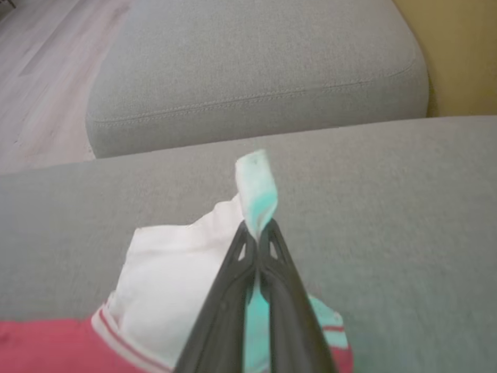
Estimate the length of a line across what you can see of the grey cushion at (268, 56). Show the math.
Physical span ≈ 53.4 cm
Endpoints: (97, 78), (415, 38)
Span in pixels = √((415 - 97)² + (78 - 38)²) = 321 px
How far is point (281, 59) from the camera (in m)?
0.382
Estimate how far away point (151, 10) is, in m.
0.555
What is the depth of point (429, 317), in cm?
16.4
